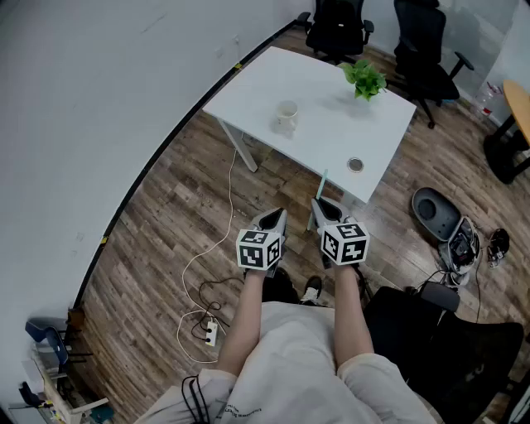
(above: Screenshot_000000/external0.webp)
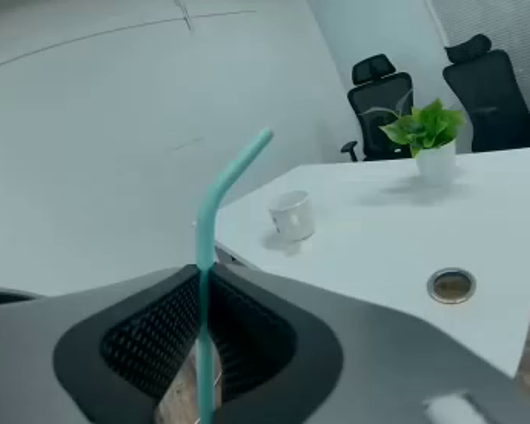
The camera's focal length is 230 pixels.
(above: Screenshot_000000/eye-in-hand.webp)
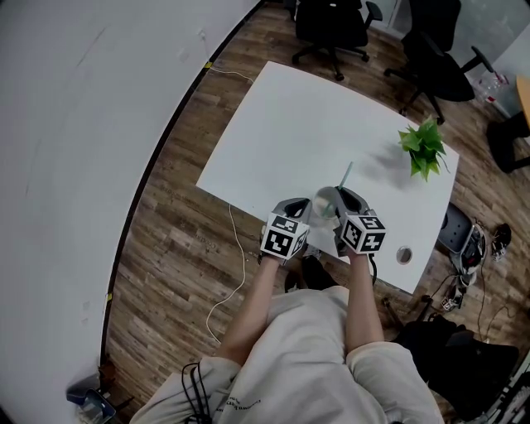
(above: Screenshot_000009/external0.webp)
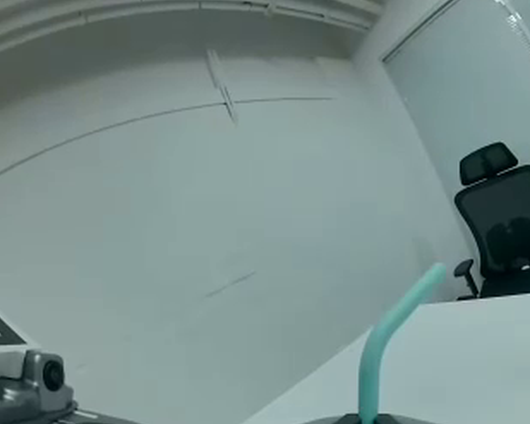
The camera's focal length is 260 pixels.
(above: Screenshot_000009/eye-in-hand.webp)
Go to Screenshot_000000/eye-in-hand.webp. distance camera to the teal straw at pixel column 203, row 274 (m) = 0.1
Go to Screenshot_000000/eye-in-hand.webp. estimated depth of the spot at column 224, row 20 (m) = 1.7
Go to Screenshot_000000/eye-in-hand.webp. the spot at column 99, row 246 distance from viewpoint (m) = 1.5
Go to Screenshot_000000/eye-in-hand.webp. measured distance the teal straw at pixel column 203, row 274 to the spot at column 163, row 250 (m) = 1.8
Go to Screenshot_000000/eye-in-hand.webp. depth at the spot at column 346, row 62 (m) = 2.1
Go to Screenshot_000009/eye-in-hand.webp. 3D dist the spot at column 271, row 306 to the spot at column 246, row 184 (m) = 0.7
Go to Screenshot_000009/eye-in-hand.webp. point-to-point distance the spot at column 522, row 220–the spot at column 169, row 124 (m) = 2.1
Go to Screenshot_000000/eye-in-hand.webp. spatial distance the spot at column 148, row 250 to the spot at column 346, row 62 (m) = 2.6
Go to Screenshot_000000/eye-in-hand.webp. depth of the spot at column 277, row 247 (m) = 0.5
